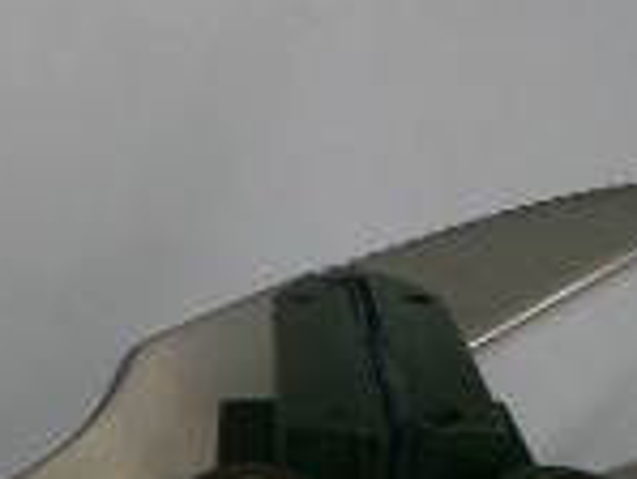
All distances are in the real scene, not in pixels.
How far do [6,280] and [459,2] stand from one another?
0.088 m

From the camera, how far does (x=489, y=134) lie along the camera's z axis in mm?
144

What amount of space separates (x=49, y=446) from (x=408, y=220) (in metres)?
0.058

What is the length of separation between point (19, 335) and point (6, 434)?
0.013m

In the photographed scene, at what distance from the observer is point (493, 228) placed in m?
0.134

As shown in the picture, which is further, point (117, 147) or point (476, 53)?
point (476, 53)

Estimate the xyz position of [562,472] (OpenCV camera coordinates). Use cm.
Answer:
(1.9, 1.9, 7.4)

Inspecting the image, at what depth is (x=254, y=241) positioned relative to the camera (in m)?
0.127

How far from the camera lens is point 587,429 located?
0.119 m

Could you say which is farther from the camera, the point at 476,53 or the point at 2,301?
the point at 476,53

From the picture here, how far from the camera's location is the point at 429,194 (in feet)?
0.446

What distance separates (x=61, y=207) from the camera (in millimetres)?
125

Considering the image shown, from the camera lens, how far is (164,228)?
126mm

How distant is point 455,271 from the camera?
0.118 m

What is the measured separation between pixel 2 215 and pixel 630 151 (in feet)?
0.308

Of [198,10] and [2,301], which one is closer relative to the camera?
[2,301]

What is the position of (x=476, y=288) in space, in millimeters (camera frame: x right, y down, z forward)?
(19, 6, 116)
